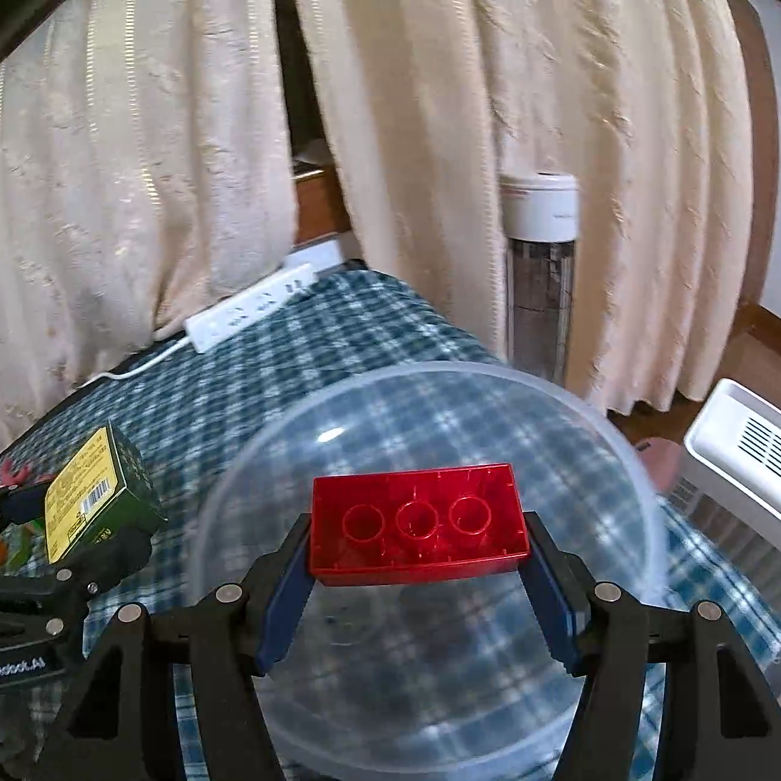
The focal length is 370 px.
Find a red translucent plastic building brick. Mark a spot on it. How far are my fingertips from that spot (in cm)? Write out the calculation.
Where the fingertips would meet: at (424, 524), depth ≈ 12.9 cm
Red translucent plastic building brick: at (419, 520), depth ≈ 10.8 cm
Ahead = object depth − fingertip depth = 10.8 − 12.9 = -2.1 cm
Right of the fingertips ≈ -0.2 cm
Down from the fingertips ≈ -0.7 cm
Total distance = √(ahead² + right² + down²) = √((-2.1)² + (-0.2)² + (-0.7)²) = 2.2 cm
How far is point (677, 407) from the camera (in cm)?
113.4
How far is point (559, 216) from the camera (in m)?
0.436
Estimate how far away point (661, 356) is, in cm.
98.2
